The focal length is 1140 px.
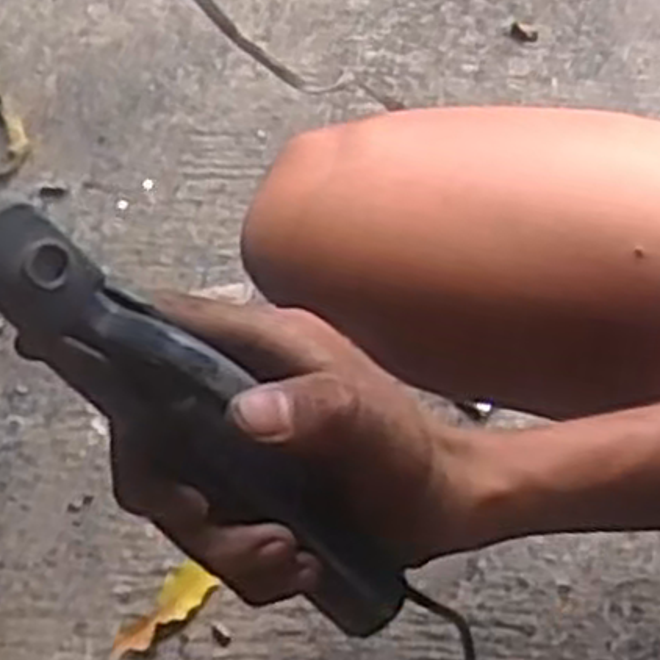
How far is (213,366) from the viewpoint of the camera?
1.066 feet

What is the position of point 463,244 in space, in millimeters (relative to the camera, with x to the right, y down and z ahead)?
(60, -38, 512)

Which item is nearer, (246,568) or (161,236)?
(246,568)

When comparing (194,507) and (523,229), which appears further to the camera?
(523,229)

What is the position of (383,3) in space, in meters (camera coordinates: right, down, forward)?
(0.043, -0.265, 0.910)

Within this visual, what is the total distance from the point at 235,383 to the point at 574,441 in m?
0.136

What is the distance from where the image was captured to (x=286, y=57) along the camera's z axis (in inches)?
36.11

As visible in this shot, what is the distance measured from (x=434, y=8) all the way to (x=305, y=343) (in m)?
0.603

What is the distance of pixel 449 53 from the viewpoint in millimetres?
893

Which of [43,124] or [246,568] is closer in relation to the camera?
[246,568]

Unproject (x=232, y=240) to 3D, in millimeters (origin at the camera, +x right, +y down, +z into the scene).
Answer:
(-75, -71, 903)

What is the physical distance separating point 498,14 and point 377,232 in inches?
17.32

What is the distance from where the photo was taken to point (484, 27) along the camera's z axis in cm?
89.1

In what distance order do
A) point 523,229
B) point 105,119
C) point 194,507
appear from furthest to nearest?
point 105,119
point 523,229
point 194,507

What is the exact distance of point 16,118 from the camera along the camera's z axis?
94.9 centimetres

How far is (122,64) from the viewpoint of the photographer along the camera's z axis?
3.107ft

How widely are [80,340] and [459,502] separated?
12.8 centimetres

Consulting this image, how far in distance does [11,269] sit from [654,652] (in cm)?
59.5

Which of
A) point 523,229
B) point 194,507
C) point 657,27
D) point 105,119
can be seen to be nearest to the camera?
point 194,507

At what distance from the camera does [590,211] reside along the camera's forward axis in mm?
495

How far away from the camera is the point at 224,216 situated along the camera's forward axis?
90.7 centimetres

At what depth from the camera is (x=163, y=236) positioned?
0.914m

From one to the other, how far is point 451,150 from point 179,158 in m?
0.432
